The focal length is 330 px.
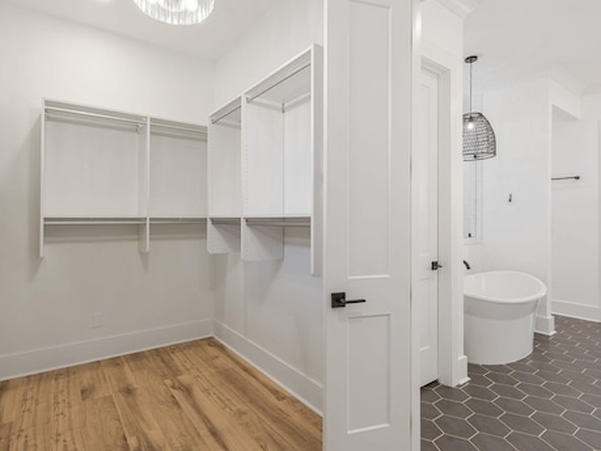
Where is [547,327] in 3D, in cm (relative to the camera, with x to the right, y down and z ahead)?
(269, 111, 415)

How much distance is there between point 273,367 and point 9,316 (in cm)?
216

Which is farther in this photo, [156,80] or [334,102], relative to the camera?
[156,80]

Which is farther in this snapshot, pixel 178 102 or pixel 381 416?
pixel 178 102

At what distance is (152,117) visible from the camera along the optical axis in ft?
9.02

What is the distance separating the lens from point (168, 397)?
232 centimetres

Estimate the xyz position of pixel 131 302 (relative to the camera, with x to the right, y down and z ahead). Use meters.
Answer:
(-1.62, 0.73, 3.02)

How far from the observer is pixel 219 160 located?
2.92 meters

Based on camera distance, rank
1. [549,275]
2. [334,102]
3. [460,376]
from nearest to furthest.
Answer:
[334,102] → [460,376] → [549,275]

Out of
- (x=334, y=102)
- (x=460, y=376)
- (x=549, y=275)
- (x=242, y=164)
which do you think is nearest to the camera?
(x=334, y=102)

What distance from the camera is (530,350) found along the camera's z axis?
3.57m

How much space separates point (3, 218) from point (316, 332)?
8.45 feet

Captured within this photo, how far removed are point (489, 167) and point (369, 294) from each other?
3.94 metres

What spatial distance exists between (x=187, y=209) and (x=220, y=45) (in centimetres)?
166

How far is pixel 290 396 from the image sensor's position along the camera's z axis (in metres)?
2.48

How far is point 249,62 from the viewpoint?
2924mm

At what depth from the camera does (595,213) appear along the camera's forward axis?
4700mm

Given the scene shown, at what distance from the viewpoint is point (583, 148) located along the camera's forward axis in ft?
15.8

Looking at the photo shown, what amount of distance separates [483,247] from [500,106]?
1840 mm

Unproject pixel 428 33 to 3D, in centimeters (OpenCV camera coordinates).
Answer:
(91, -140, 253)

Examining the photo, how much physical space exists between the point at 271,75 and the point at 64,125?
190 cm

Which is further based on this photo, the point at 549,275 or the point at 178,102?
the point at 549,275

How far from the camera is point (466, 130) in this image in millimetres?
3646
